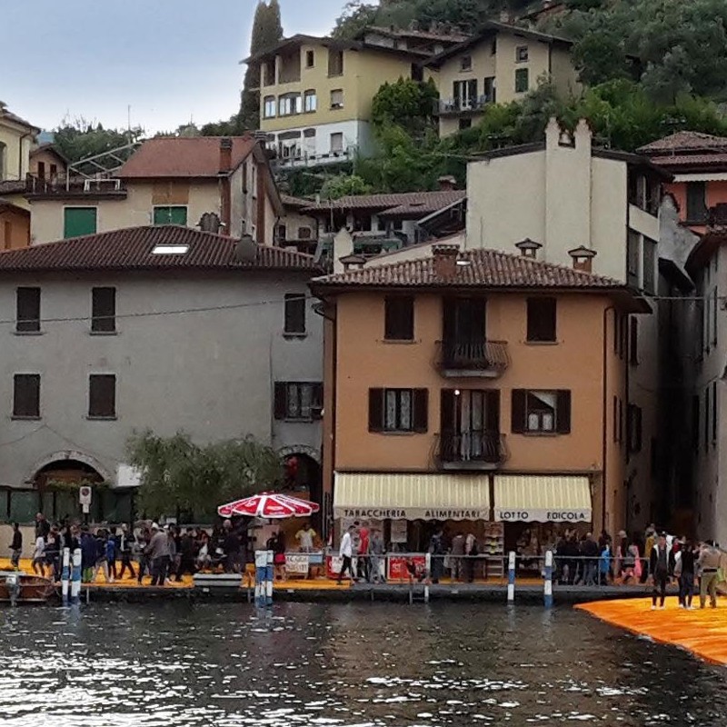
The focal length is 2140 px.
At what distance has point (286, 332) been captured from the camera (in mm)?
76500

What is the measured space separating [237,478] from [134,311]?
9.47 meters

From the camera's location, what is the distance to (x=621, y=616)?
5212 cm

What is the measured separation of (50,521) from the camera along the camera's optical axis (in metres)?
71.0

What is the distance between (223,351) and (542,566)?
18.2 m

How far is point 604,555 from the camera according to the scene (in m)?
60.2

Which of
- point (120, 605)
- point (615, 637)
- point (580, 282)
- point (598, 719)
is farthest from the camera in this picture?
point (580, 282)

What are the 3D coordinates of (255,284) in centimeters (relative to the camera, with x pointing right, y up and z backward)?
(-385, 281, -7662)

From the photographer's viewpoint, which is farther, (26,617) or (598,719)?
(26,617)

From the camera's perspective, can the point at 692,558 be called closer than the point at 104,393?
Yes

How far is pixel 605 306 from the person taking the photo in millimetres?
67625

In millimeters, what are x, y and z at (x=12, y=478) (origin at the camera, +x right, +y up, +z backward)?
(-12487, -4087, -76250)

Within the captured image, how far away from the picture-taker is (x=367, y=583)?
59625 mm

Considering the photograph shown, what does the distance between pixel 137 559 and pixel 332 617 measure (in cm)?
1396

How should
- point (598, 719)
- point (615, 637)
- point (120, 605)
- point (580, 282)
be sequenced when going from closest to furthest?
point (598, 719) → point (615, 637) → point (120, 605) → point (580, 282)

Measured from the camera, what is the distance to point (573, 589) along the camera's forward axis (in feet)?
191

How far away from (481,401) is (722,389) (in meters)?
7.50

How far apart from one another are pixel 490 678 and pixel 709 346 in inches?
1310

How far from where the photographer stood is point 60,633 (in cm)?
4834

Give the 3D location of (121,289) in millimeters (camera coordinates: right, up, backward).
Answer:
(-8681, 2655, -76875)

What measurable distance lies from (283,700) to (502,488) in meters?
29.1

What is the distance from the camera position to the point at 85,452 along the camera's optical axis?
75.8 meters

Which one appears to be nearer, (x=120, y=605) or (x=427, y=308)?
(x=120, y=605)
